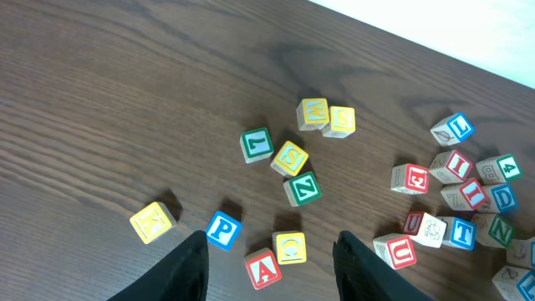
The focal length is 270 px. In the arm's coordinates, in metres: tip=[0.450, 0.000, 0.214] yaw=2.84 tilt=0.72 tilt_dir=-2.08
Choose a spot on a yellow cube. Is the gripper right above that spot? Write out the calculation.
Yellow cube: pixel (288, 161)
Spot straight below the gripper: (236, 229)
Error right in the image ≈ 0.055 m
Error up in the image ≈ 0.072 m
Image right, in the arm's axes = (cos(yaw), sin(yaw)) = (cos(2.84), sin(2.84)) = (-0.955, 0.297)
Image up, in the arm's axes = (-sin(yaw), cos(yaw)) = (-0.297, -0.955)
Move = error right × image right + error up × image up = 0.055 × (-0.955, 0.297) + 0.072 × (-0.297, -0.955) = (-0.074, -0.052) m
New position = tip + move = (0.450, 0.000) + (-0.074, -0.052) = (0.376, -0.052) m
Distance to move = √((-0.074)² + (-0.052)²) = 0.090 m
Lined up (within 0.02 m)? 0.090 ≥ 0.02, so no
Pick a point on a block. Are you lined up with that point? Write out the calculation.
Block: pixel (153, 221)
Spot straight below the gripper: (236, 229)
Error right in the image ≈ -0.081 m
Error up in the image ≈ 0.007 m
Image right, in the arm's axes = (cos(yaw), sin(yaw)) = (cos(2.84), sin(2.84)) = (-0.955, 0.297)
Image up, in the arm's axes = (-sin(yaw), cos(yaw)) = (-0.297, -0.955)
Move = error right × image right + error up × image up = -0.081 × (-0.955, 0.297) + 0.007 × (-0.297, -0.955) = (0.075, -0.031) m
New position = tip + move = (0.450, 0.000) + (0.075, -0.031) = (0.525, -0.031) m
Distance to move = √(0.075² + (-0.031)²) = 0.081 m
Lined up (within 0.02 m)? 0.081 ≥ 0.02, so no
